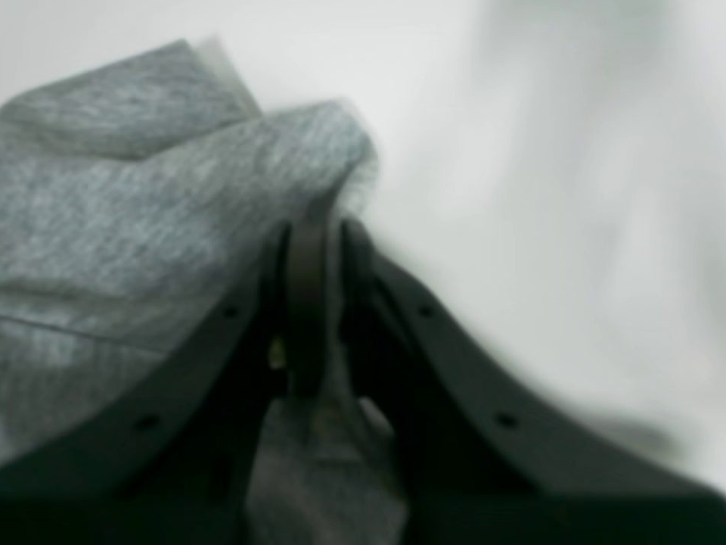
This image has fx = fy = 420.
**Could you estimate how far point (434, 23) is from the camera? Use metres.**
~0.125 metres.

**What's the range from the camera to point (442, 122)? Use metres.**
~0.128 metres.

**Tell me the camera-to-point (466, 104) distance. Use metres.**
~0.126 metres.

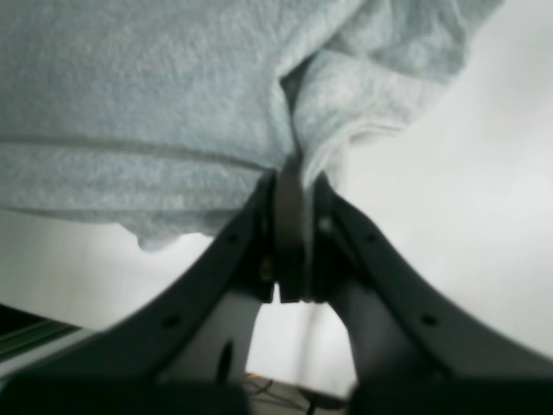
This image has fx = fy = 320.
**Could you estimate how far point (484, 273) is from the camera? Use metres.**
~0.167 metres.

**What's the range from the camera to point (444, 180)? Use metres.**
~0.168 metres.

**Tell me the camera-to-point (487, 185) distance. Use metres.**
~0.162 metres.

